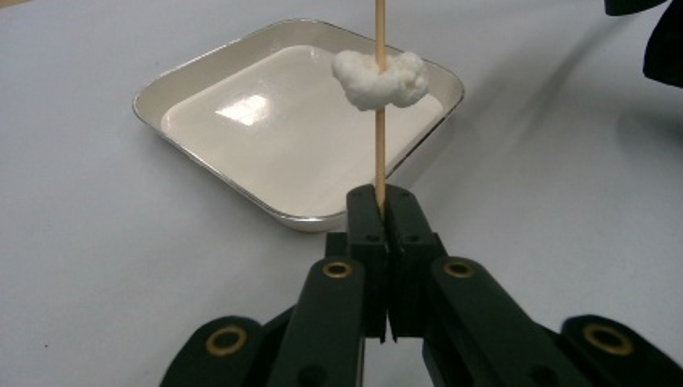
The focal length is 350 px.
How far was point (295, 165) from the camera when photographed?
7.30 inches

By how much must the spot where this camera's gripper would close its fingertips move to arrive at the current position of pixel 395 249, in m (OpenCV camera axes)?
(0.003, 0.005, -0.033)

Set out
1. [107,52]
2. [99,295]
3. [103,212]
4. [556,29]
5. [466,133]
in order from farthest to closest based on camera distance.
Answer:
[556,29], [107,52], [466,133], [103,212], [99,295]

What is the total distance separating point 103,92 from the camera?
22.7cm

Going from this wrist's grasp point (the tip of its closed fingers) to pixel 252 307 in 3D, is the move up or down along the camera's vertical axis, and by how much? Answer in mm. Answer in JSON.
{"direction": "down", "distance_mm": 37}

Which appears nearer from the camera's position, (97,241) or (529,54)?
(97,241)

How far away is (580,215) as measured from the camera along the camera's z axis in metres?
0.171

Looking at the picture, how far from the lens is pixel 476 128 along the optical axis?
0.701 feet

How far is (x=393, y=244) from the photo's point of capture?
0.267 ft

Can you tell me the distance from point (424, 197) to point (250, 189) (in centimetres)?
8.7

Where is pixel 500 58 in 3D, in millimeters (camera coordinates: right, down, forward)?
(123, -105, 271)

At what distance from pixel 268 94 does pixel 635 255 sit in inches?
8.45

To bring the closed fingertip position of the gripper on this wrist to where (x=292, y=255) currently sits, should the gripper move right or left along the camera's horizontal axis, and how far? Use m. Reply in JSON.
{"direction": "left", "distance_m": 0.031}

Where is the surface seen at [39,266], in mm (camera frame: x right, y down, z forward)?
(-126, 30, 144)

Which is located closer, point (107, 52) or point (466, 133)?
point (466, 133)

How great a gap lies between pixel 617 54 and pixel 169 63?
350mm

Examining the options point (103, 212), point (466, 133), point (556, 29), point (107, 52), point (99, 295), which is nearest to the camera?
point (99, 295)

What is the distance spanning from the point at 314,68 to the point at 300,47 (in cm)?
3.2

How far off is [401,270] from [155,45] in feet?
0.923

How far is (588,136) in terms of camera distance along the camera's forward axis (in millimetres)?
211

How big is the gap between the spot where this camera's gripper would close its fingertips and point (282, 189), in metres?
0.073

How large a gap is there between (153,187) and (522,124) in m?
0.215

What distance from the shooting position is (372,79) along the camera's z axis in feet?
0.265

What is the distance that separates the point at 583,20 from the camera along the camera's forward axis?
322mm

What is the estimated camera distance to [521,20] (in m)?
0.320

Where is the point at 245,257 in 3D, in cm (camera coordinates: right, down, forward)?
(-4.1, 2.7, 15.0)

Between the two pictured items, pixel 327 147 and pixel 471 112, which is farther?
pixel 471 112
